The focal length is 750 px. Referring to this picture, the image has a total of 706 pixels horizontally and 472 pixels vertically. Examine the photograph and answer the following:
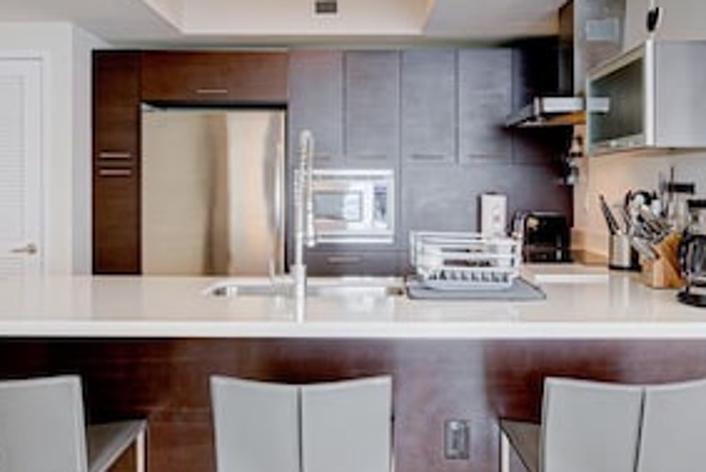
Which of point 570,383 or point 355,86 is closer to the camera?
point 570,383

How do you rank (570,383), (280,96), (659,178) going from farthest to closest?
1. (280,96)
2. (659,178)
3. (570,383)

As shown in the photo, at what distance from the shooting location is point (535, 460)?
192 cm

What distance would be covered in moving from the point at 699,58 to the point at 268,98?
110 inches

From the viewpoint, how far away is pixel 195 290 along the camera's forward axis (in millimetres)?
2641

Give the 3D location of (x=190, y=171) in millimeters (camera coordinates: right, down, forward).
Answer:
(-1016, -410, 4706)

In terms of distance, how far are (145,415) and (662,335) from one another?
1502mm

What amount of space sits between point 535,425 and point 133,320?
1.13 m

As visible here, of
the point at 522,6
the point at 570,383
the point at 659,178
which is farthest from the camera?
the point at 522,6

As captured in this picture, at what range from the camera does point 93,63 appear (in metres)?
4.70

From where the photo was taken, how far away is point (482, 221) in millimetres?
4819

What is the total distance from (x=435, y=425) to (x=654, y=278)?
43.2 inches

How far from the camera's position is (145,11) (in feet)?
13.4

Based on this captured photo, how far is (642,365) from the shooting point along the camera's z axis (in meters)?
2.26

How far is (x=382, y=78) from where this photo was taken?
476cm

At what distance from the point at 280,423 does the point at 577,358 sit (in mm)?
967

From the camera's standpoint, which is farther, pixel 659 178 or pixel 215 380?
pixel 659 178

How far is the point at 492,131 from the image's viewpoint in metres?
4.79

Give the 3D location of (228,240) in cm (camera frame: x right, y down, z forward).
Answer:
(-78, 3, 471)

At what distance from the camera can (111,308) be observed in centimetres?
222

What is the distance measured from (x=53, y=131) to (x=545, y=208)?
3061mm

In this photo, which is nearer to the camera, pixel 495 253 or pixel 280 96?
pixel 495 253

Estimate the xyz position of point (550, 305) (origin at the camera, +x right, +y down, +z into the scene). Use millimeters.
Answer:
(594, 209, 2288)
